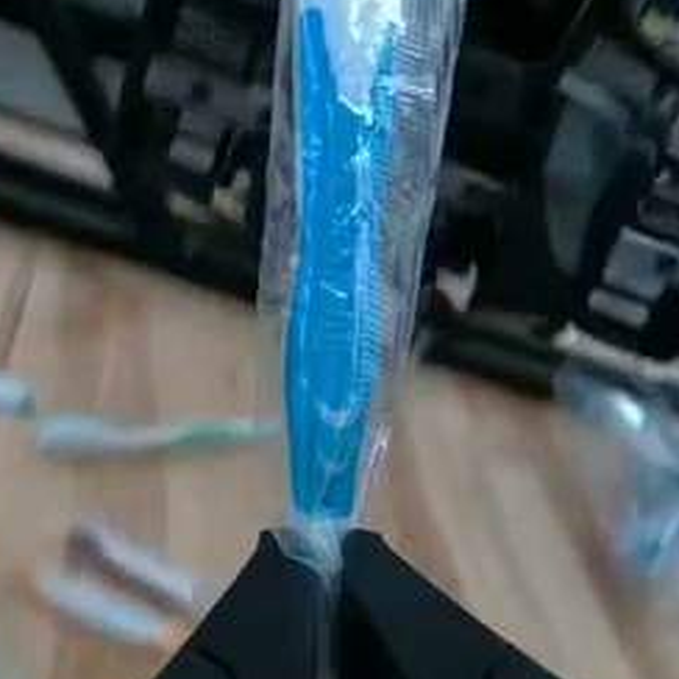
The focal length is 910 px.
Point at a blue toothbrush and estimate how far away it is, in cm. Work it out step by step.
Pixel: (343, 132)
Edges: (327, 521), (344, 101)
Size in the image = √((344 - 327)² + (521 - 101)²) = 420 px
Real size ≈ 4.9 cm
Distance = focal length × real size / size in the image = 910 × 4.9 / 420 = 10.6 cm
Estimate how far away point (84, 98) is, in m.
0.55
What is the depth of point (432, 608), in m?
0.08
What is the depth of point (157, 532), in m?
0.42
